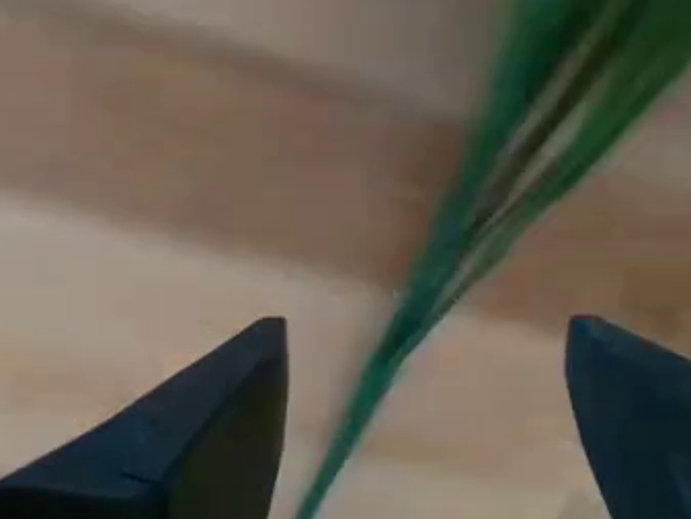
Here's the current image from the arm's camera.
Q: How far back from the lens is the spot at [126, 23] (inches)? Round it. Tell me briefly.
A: The spot at [126, 23] sits 5 inches from the camera.
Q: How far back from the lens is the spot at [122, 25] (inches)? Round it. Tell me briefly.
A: The spot at [122, 25] sits 5 inches from the camera.
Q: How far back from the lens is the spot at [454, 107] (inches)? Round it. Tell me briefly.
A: The spot at [454, 107] sits 5 inches from the camera.
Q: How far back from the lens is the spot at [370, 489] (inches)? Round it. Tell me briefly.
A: The spot at [370, 489] sits 7 inches from the camera.
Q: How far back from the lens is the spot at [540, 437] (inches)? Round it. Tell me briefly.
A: The spot at [540, 437] sits 7 inches from the camera.
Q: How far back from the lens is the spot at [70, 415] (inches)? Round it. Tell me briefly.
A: The spot at [70, 415] sits 7 inches from the camera.
